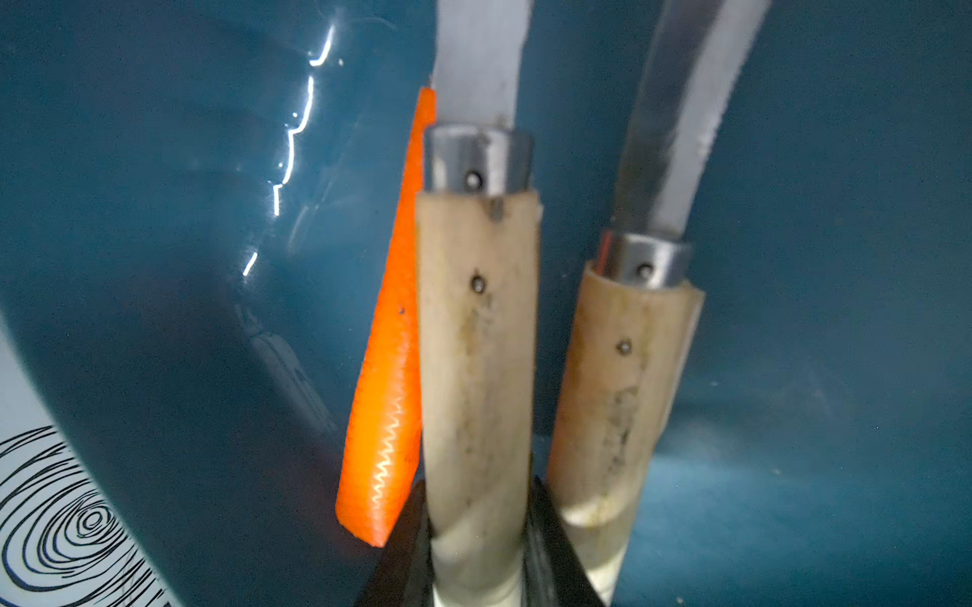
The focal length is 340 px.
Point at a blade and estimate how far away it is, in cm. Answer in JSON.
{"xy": [706, 30], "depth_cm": 5.3}
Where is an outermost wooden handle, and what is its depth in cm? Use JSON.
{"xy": [633, 325], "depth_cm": 6.3}
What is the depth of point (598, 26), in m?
0.068
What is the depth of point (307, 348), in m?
0.143
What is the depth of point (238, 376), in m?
0.137
